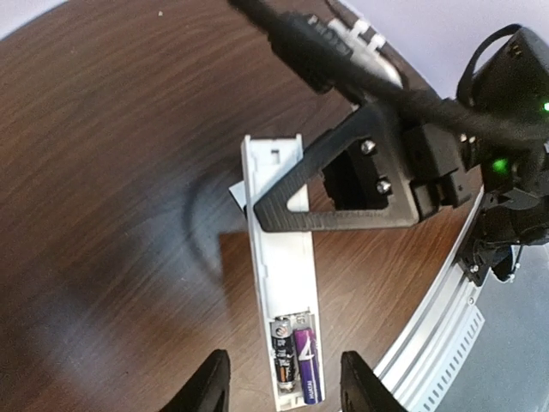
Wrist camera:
**Question:** Gripper aimed at the dark battery @ (280, 328), within 10 millimetres? Return a boolean.
**Answer:** False

**Question:** Gripper aimed at the purple battery @ (305, 341), within 10 millimetres? Return a boolean.
**Answer:** False

**Question:** How far forward of the tool tip is the dark battery @ (280, 328), along the tool axis? I need it in mm.
**Answer:** 39

**Question:** how far in front of the tool tip is the purple battery @ (305, 341), along the approach
I need it in mm.
**Answer:** 37

